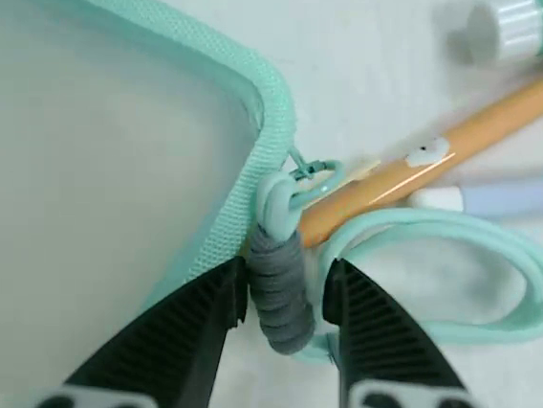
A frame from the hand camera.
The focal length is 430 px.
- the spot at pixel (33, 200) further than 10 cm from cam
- yes
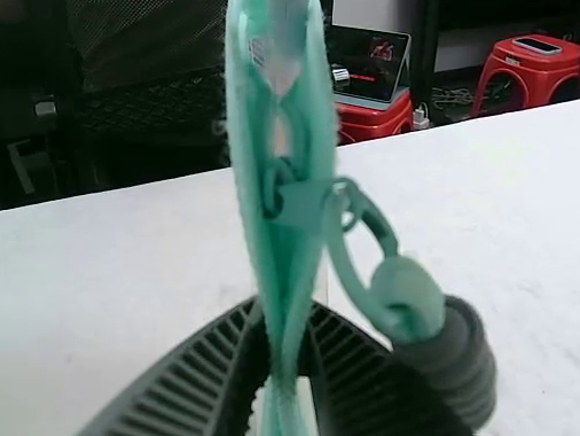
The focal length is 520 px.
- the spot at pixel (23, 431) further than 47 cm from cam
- no
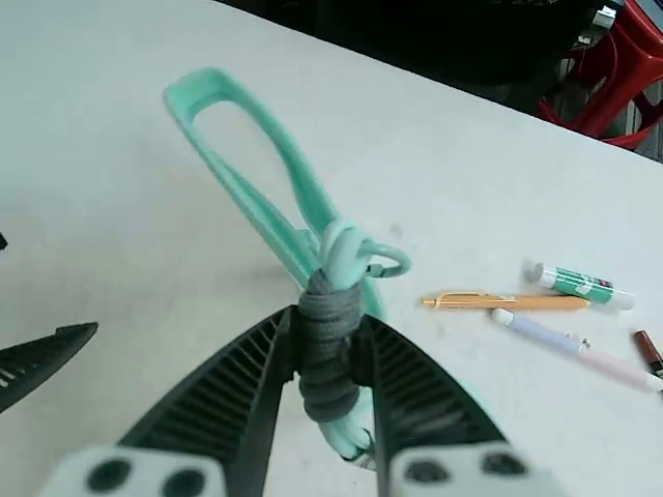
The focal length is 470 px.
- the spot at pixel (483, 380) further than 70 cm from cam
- no
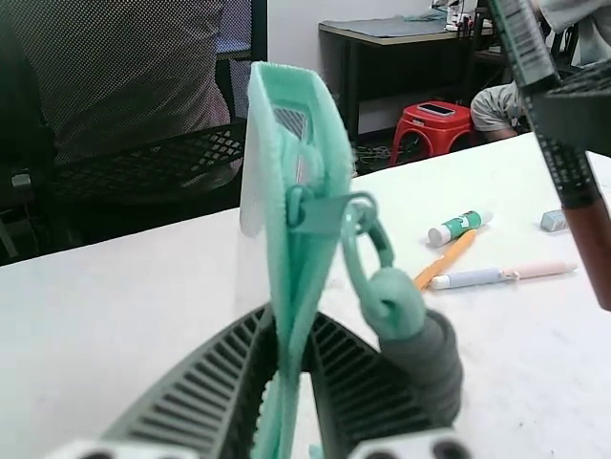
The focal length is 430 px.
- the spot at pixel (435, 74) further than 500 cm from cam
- no
